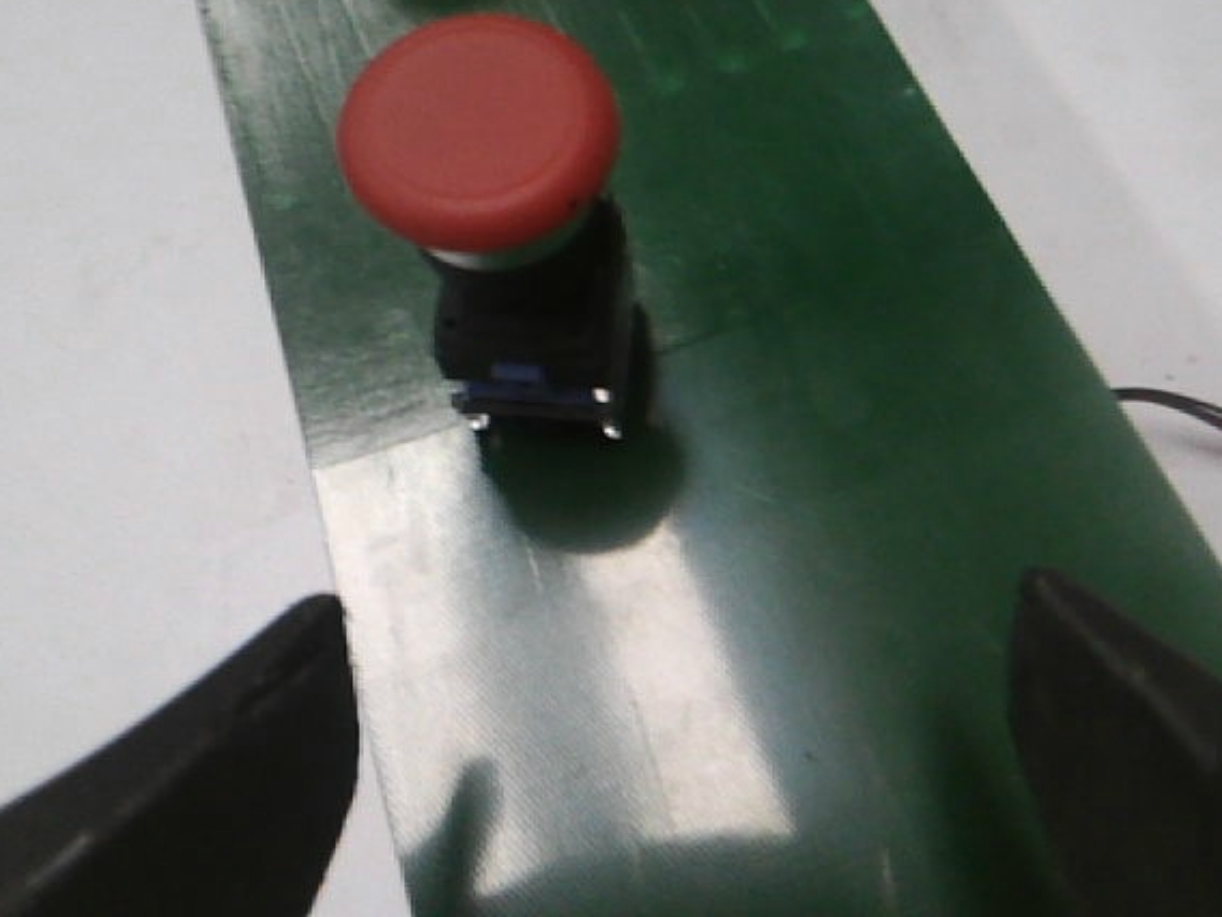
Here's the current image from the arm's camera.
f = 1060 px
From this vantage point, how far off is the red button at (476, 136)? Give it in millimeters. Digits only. 133
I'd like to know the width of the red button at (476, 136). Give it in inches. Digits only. 1.4
